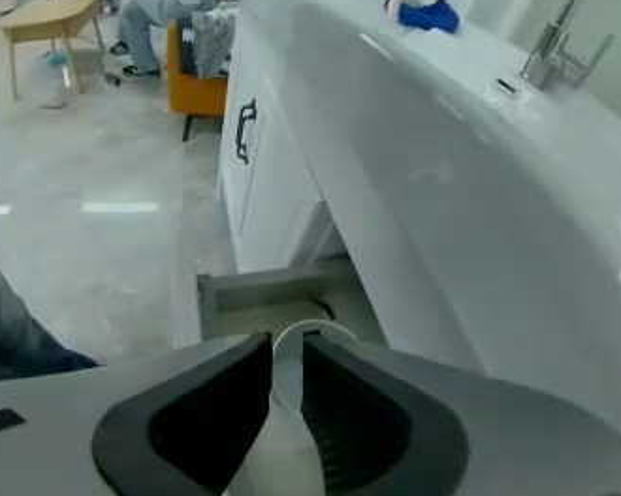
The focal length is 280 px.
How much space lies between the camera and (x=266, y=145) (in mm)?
404

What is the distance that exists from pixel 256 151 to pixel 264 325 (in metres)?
0.30

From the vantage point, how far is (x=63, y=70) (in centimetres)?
116.7

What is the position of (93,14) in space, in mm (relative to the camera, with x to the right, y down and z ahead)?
(-1320, -1365, 1041)

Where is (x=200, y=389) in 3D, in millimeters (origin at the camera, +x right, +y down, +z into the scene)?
(-28, 39, 70)

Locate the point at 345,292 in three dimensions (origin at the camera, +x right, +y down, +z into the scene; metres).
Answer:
(0.043, 0.055, 0.354)

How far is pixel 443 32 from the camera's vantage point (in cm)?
46.5

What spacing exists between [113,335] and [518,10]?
137.5 cm

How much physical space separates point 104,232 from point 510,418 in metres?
1.05

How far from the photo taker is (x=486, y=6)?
0.46 metres

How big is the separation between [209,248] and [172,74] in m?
0.71

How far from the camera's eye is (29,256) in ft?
2.22

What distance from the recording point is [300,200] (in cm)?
30.3

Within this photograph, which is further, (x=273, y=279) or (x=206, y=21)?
(x=206, y=21)

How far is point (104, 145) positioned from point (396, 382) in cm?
137.5

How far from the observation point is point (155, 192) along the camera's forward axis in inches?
37.59

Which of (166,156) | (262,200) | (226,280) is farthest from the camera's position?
(166,156)

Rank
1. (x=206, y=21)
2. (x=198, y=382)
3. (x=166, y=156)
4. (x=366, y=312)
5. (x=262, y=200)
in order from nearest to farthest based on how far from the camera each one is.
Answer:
(x=198, y=382)
(x=366, y=312)
(x=262, y=200)
(x=206, y=21)
(x=166, y=156)

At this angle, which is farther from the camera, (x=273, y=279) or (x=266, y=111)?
(x=266, y=111)

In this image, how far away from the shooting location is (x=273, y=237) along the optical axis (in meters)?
0.41

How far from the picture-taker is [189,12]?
1.03 metres

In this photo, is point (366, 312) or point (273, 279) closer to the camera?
point (273, 279)

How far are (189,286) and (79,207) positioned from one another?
98.7cm
